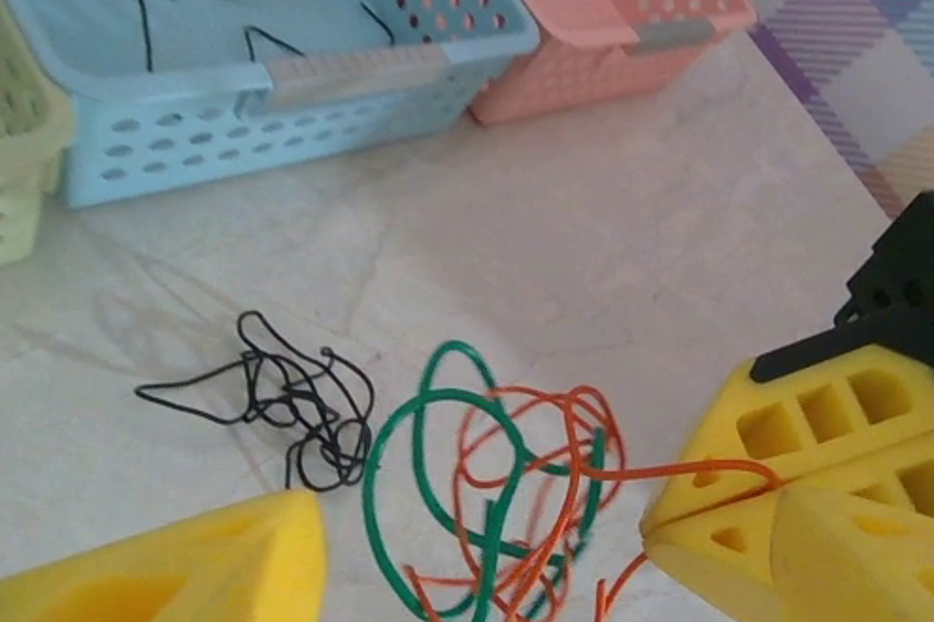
[request] Could the gripper sweep through the whole right half of the photo and hit the part of the yellow basket at x=10, y=115?
(A) yes
(B) no
[reply] B
[request] Which direction, left or right, would you tug the yellow basket at x=10, y=115 to get it nearer the middle of the image?
(A) right
(B) left
[reply] A
